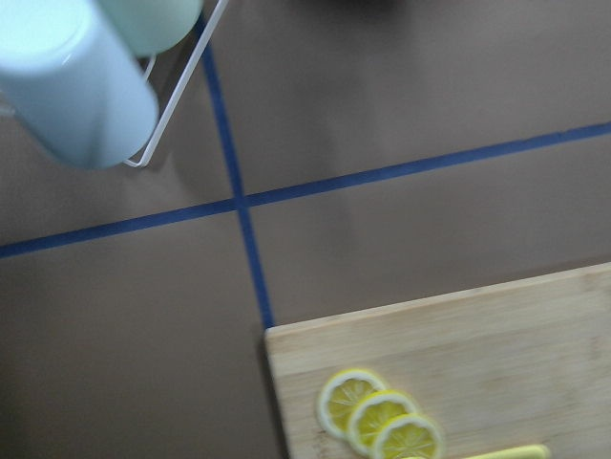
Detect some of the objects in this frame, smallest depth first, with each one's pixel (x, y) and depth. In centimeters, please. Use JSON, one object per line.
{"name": "light blue cup", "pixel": [66, 73], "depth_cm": 20.3}
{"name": "light green cup", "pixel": [148, 27], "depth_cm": 25.6}
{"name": "lemon slice", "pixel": [368, 417], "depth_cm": 35.1}
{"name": "lemon slice", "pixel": [412, 435], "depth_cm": 35.3}
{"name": "lemon slice", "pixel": [337, 399], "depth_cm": 35.5}
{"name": "wooden cutting board", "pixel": [525, 361], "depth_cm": 35.9}

